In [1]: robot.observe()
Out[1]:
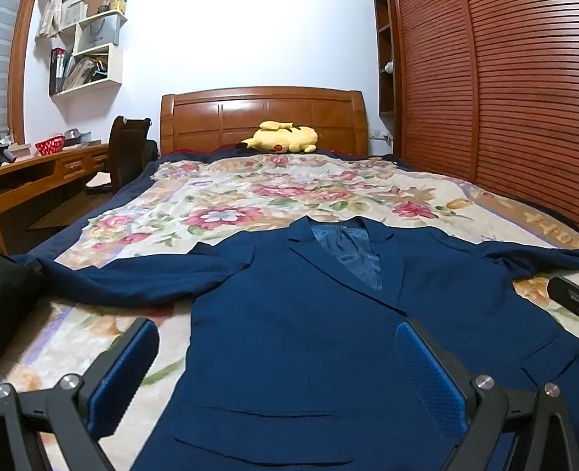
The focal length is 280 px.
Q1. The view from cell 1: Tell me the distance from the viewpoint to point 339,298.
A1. about 0.36 m

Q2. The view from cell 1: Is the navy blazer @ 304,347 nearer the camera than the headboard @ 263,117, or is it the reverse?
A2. the navy blazer

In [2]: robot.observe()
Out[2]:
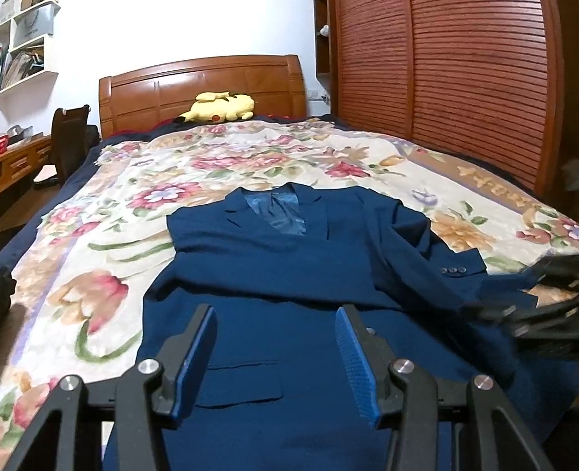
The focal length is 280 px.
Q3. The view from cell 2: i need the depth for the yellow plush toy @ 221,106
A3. about 1.59 m

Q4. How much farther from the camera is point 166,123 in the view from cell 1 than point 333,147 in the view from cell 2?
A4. 0.62 m

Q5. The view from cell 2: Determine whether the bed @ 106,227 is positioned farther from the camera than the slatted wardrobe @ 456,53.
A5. no

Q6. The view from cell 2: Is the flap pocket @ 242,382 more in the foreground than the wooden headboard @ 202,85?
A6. yes

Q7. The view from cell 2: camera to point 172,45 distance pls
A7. about 1.54 m

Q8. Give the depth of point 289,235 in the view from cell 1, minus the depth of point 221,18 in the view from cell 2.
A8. -1.00 m

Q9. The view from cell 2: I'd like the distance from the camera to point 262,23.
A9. about 1.68 m

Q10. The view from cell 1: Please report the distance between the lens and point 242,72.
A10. about 1.78 m

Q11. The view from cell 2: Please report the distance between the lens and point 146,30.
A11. about 1.41 m

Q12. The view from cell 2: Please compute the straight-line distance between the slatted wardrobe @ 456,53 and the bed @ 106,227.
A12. about 1.30 m

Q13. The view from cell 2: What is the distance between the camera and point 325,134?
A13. about 1.33 m

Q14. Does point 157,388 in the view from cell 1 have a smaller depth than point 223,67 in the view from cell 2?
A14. yes

